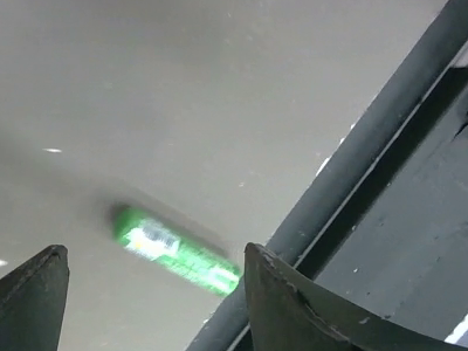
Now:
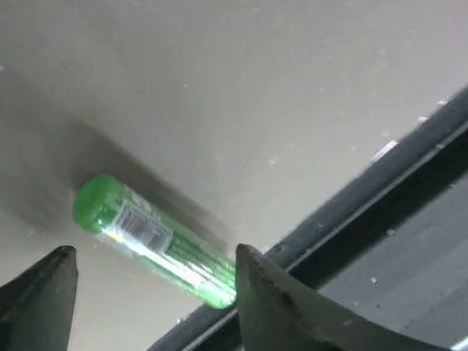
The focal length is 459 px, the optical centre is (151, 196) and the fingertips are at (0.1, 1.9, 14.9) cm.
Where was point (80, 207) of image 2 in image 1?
[116, 231]
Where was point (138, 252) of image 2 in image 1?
[156, 255]
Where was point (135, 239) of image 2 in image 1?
[152, 246]
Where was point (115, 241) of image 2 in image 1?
[139, 249]
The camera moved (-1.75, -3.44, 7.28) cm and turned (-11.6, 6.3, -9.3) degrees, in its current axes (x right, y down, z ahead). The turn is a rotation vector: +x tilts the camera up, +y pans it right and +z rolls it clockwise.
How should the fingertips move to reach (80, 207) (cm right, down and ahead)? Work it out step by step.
In image 1: (116, 231)
Lens distortion: small
Corrected for the turn = (116, 231) rotated by (11.6, -6.3, 9.3) degrees = (67, 127)
Disparity in y = 127 - 207 = -80 px
Pixels from centre = 127 - 196 = -69 px
Depth = (focal length * move down - pixels from centre * move ahead) / disparity = (459 * (-3.44) - (-69) * 7.28) / (-80) = (-1578.96 - (-502.32)) / (-80) = -1076.64 / (-80) = 13.5 cm
Right of the camera = (x - centre x) * depth / focal length = (80 - 151) * 13.5 / 459 = -2.1 cm
Down from the camera = (y - centre y) * depth / focal length = (207 - 196) * 13.5 / 459 = 0.3 cm
Offset = (right, down, depth) - fingertips = (-2.1, 0.3, 13.5) - (0.1, 1.9, 14.9) = (-2.2, -1.6, -1.4) cm
Between the fingers? no
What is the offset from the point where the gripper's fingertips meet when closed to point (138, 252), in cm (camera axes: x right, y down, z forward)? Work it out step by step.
In image 1: (156, 255)
Lens distortion: small
Corrected for the turn = (156, 255) rotated by (11.6, -6.3, 9.3) degrees = (103, 158)
Disparity in y = 158 - 252 = -94 px
Pixels from centre = 158 - 196 = -38 px
Depth = (focal length * move down - pixels from centre * move ahead) / disparity = (459 * (-3.44) - (-38) * 7.28) / (-94) = (-1578.96 - (-276.64)) / (-94) = -1302.32 / (-94) = 13.9 cm
Right of the camera = (x - centre x) * depth / focal length = (138 - 151) * 13.9 / 459 = -0.4 cm
Down from the camera = (y - centre y) * depth / focal length = (252 - 196) * 13.9 / 459 = 1.7 cm
Offset = (right, down, depth) - fingertips = (-0.4, 1.7, 13.9) - (0.1, 1.9, 14.9) = (-0.5, -0.2, -1.0) cm
Between the fingers? maybe
